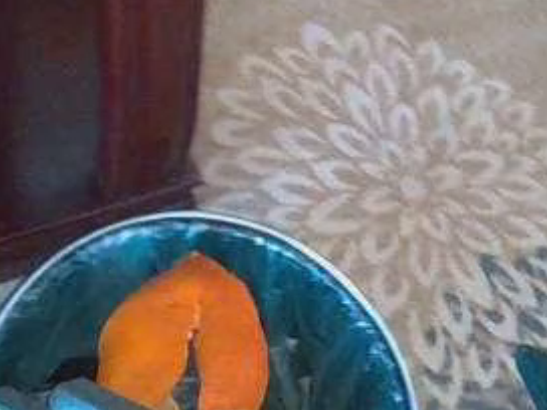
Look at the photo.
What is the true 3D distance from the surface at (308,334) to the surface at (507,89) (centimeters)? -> Roughly 57.8 centimeters.
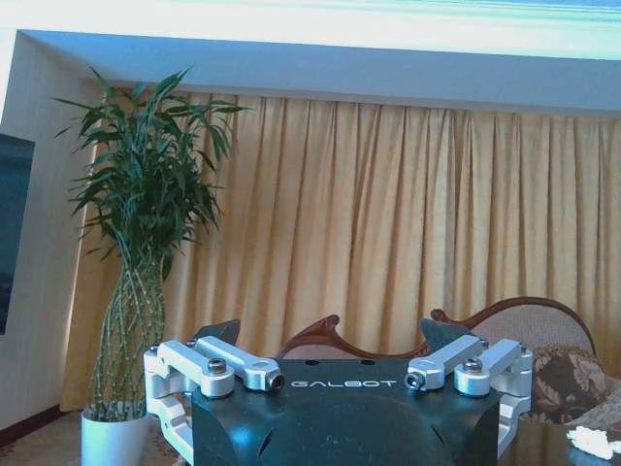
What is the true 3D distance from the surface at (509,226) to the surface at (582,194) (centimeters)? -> Roughly 55.6 centimeters.
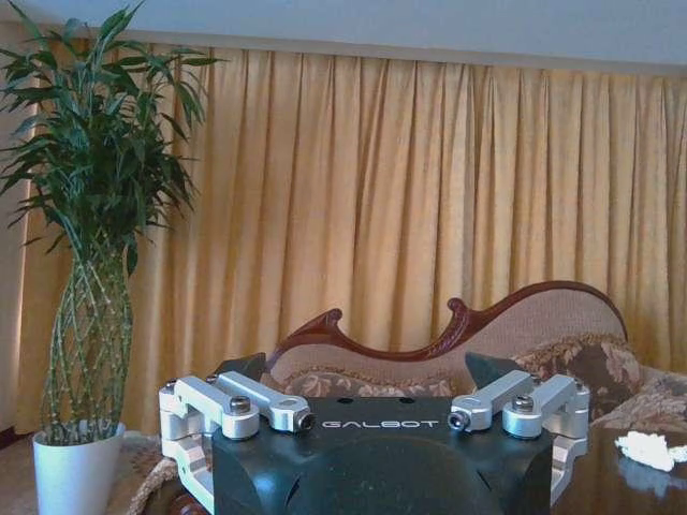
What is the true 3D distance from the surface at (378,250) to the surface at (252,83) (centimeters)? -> Roughly 124.2 centimeters.
